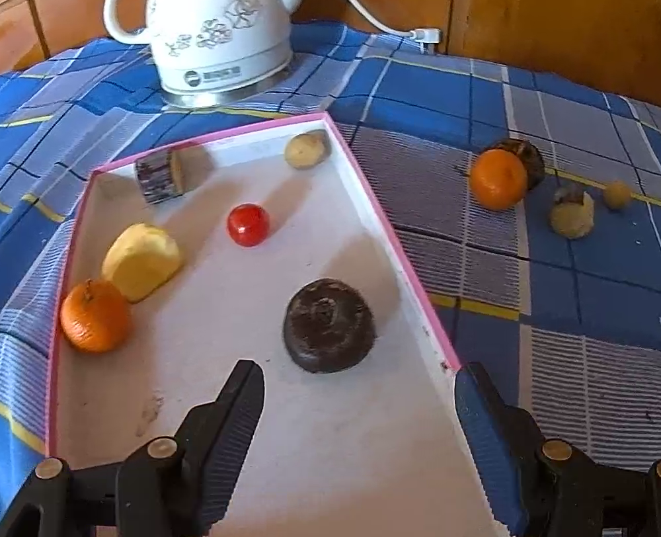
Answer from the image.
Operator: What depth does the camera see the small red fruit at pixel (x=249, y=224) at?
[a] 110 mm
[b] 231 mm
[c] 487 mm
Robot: [b]
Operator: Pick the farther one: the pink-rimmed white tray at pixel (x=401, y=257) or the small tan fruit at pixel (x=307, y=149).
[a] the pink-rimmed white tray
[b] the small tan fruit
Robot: [b]
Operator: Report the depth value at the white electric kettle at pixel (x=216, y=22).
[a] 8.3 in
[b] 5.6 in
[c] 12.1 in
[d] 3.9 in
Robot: [c]
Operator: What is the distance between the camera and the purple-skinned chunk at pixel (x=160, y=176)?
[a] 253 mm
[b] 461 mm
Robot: [a]
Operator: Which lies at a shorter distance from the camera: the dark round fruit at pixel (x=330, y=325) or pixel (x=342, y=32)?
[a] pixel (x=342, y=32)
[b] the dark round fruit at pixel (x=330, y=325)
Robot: [b]
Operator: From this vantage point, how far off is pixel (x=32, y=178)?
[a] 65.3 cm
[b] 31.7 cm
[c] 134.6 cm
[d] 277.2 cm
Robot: [b]
